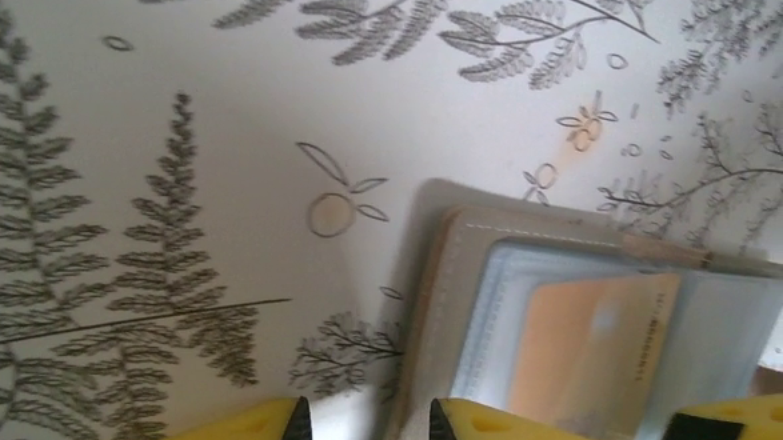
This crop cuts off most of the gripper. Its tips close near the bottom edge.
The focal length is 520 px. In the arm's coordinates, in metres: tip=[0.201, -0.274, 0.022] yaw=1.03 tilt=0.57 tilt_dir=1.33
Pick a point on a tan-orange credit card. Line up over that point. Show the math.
Tan-orange credit card: at (594, 334)
Where the gripper would land: (344, 395)
Error right in the picture ≈ 0.066 m
Error up in the picture ≈ -0.003 m
Picture right, in the arm's axes = (cos(yaw), sin(yaw)) = (cos(1.03), sin(1.03)) = (0.515, 0.857)
Picture up, in the arm's axes = (-sin(yaw), cos(yaw)) = (-0.857, 0.515)
Move = error right * picture right + error up * picture up = 0.066 * (0.515, 0.857) + (-0.003) * (-0.857, 0.515) = (0.037, 0.055) m
Goal = tip + move = (0.201, -0.274) + (0.037, 0.055) = (0.238, -0.219) m
Length of the move = sqrt(0.037^2 + 0.055^2) = 0.066 m
Already lined up (within 0.02 m)? 0.066 >= 0.02, so no
